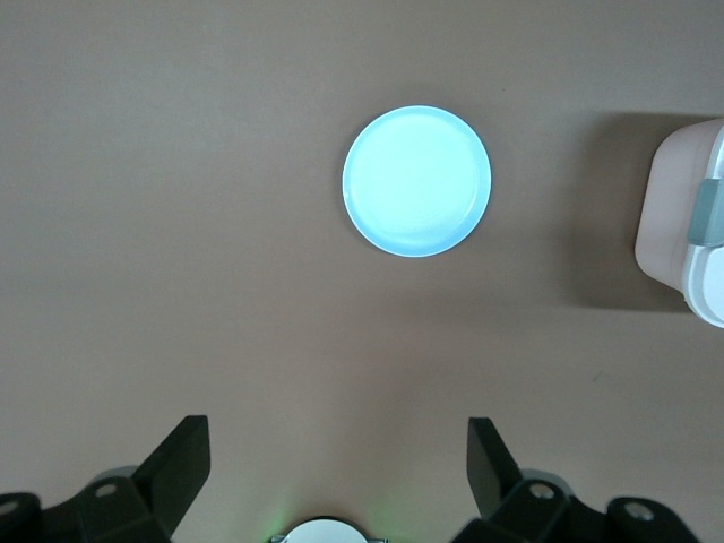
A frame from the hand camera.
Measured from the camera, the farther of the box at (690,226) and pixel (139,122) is pixel (139,122).
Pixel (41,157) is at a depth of 554mm.
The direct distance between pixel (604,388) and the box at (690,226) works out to 291mm.
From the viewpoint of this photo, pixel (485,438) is 132mm away.
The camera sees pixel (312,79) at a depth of 534mm.
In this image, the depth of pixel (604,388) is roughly 634mm.
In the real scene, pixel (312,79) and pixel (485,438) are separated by 505mm, point to point.
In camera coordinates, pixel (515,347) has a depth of 618mm.
